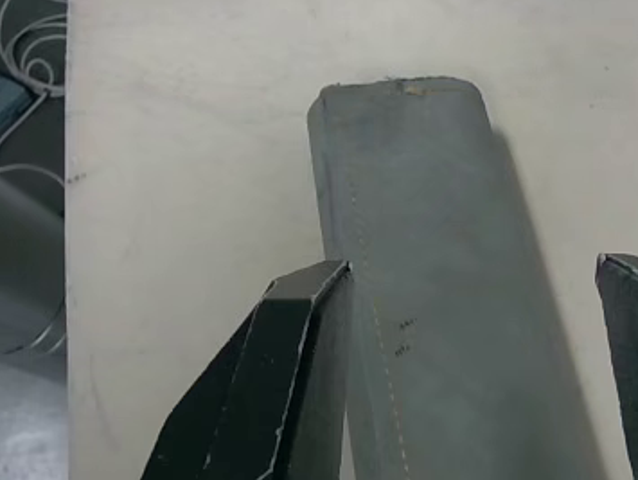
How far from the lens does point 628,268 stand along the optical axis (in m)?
0.078

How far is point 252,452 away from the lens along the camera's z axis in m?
0.057

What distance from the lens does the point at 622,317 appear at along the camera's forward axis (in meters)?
0.078

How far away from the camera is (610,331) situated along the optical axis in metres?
0.082

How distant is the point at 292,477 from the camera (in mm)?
58
